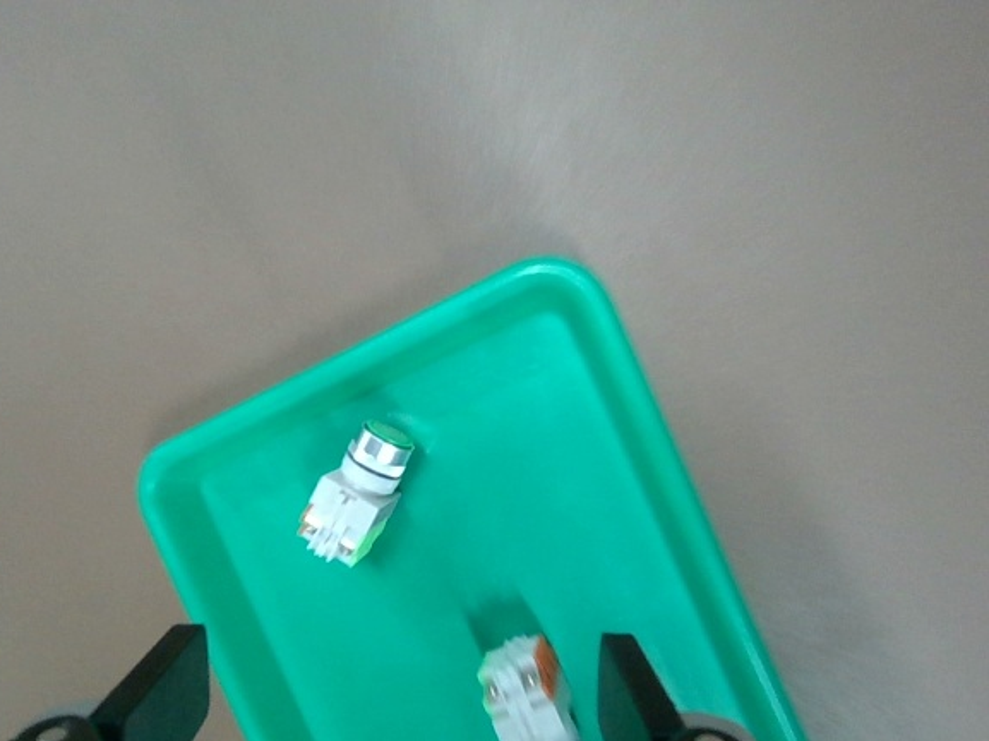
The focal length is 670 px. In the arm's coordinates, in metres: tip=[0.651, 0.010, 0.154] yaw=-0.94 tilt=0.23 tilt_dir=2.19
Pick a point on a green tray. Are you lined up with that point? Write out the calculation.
Green tray: pixel (549, 513)
Spot straight below the gripper: (499, 521)
Offset right in the image: about 0.024 m
Offset up in the image: about 0.005 m
Image right, in the arm's axes = (cos(yaw), sin(yaw)) = (cos(-0.94), sin(-0.94)) = (0.590, -0.808)
Image up, in the arm's axes = (-sin(yaw), cos(yaw)) = (0.808, 0.590)
Move = offset right * image right + offset up * image up = 0.024 * (0.590, -0.808) + 0.005 * (0.808, 0.590) = (0.018, -0.016) m
New position = tip + move = (0.651, 0.010) + (0.018, -0.016) = (0.669, -0.006) m
Length of the move = sqrt(0.018^2 + (-0.016)^2) = 0.024 m
Lined up (within 0.02 m)? 0.024 >= 0.02, so no
